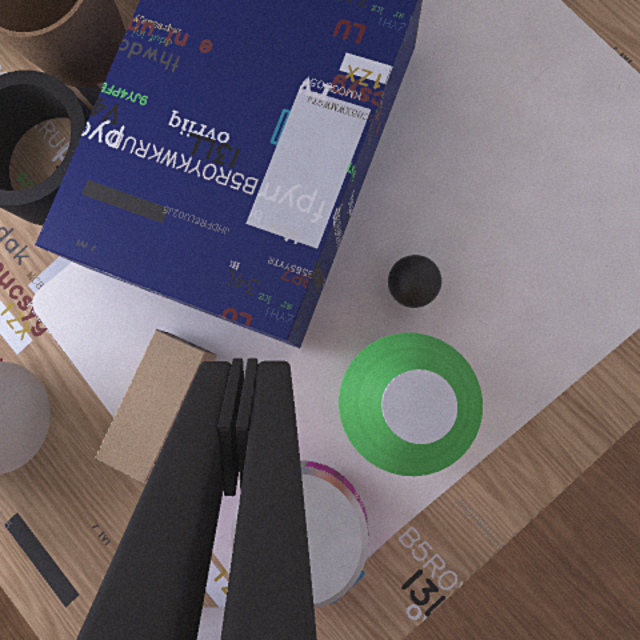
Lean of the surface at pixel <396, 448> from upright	36 deg
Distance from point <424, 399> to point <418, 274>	14 cm
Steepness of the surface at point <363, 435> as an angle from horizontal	54 deg
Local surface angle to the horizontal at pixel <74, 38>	88 deg
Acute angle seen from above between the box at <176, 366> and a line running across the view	66 deg
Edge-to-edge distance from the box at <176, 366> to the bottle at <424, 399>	9 cm
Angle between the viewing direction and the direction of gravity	8 deg
